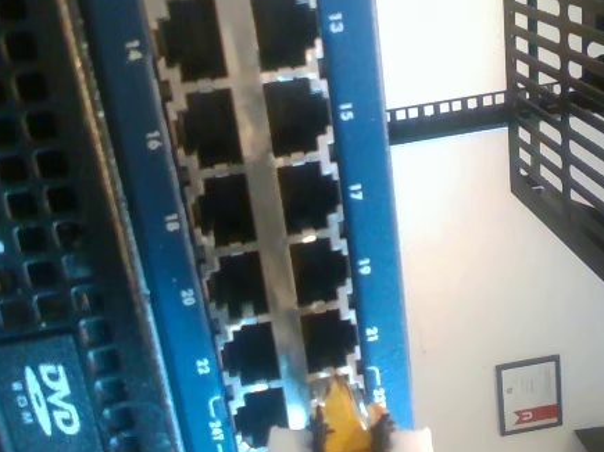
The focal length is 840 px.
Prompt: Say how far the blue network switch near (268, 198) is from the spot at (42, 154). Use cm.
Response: About 3.6cm.

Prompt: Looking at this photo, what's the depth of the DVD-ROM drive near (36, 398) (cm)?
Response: About 13.8cm.

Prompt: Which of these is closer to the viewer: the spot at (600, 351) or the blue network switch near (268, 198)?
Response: The blue network switch near (268, 198).

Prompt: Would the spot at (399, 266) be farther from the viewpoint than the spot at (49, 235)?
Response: Yes.

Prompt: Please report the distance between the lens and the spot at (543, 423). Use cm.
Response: About 423.1cm.

